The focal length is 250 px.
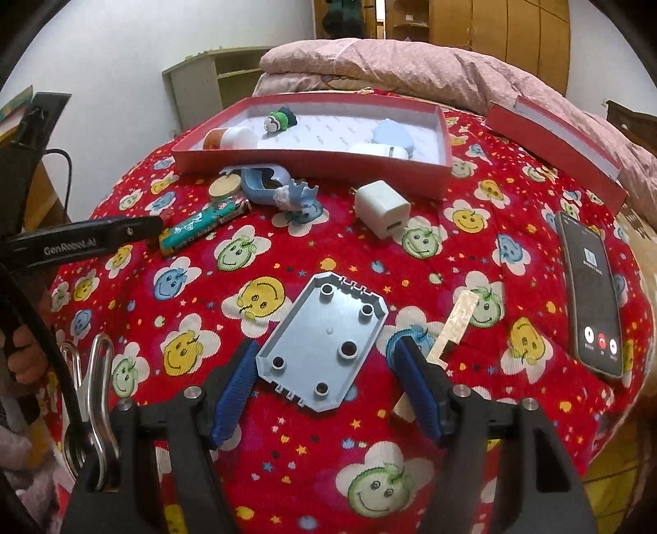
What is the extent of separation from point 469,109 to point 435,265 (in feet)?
2.278

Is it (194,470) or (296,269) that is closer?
(194,470)

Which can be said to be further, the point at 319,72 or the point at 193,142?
the point at 319,72

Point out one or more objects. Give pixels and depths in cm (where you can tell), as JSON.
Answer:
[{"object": "grey plate", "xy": [325, 341], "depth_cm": 12.2}, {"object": "charger", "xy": [382, 210], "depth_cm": 14.7}, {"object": "phone", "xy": [591, 296]}]

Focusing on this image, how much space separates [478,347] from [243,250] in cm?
15.5

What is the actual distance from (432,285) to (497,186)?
0.472 ft

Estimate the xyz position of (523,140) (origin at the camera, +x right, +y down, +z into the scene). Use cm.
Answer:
(31.2, -21.8, 26.9)

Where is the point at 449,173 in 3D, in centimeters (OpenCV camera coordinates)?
(8.8, -7.5, 15.9)

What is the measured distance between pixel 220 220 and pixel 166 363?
0.109 meters

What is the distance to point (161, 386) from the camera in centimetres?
11.1

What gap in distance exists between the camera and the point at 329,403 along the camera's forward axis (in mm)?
105

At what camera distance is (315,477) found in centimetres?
8.5

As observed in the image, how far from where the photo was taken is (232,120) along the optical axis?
0.295 meters

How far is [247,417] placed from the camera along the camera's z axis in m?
0.103

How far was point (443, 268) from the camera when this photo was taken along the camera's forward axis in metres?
0.146

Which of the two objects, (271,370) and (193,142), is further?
(193,142)

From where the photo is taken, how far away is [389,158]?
16.4 centimetres

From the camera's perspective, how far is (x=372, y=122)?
0.272 metres
